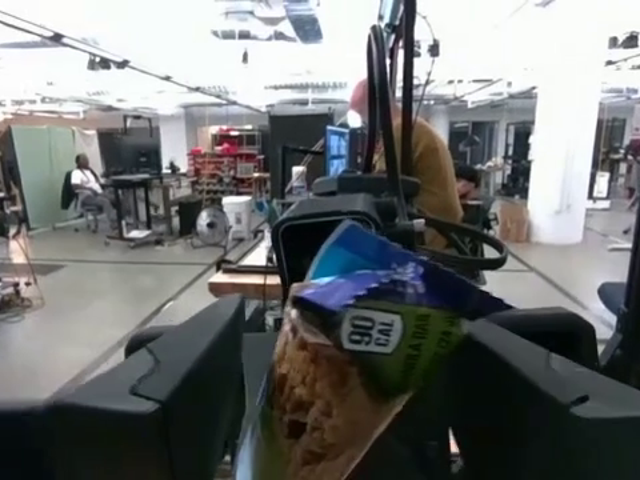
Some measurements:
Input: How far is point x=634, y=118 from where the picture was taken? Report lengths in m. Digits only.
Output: 5.28
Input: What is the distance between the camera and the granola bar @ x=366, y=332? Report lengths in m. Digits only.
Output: 0.08
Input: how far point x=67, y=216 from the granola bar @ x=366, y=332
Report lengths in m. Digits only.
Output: 6.59
